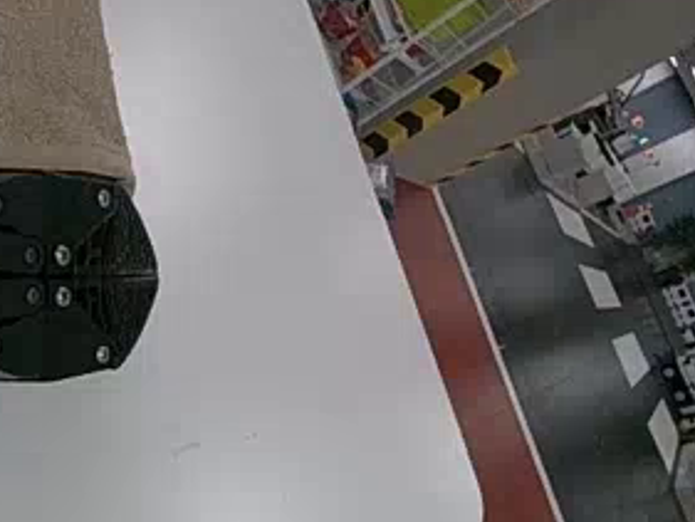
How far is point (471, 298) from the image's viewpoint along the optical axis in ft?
10.51

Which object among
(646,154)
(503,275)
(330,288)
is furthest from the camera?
(646,154)

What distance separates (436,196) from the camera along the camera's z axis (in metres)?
3.41

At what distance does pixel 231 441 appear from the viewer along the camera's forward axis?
0.30m

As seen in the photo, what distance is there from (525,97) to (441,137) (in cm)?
42.0

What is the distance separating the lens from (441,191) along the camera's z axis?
3.56 m

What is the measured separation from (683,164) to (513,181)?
6.08 m

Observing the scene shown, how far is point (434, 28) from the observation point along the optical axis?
5.211 ft

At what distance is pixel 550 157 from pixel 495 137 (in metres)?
4.19

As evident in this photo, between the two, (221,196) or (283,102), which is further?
(283,102)

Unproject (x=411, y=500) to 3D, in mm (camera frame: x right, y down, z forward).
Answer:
(51, 190, 420)

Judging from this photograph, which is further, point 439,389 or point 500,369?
point 500,369

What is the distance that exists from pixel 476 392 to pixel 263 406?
255.7cm

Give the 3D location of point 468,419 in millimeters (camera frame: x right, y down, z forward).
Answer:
(576, 756, 2551)

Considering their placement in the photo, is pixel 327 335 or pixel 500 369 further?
pixel 500 369

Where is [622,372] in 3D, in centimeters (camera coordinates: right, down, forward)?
(289.5, 117.8, 567.0)

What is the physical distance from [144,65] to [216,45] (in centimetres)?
10.2

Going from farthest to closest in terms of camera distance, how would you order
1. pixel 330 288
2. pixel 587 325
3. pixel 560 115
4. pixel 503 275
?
1. pixel 587 325
2. pixel 503 275
3. pixel 560 115
4. pixel 330 288

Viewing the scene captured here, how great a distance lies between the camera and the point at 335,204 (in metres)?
0.51

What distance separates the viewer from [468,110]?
2.48 metres

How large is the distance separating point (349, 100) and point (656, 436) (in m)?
5.54

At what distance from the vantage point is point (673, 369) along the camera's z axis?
26.900 ft

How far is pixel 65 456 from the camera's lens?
0.758 ft
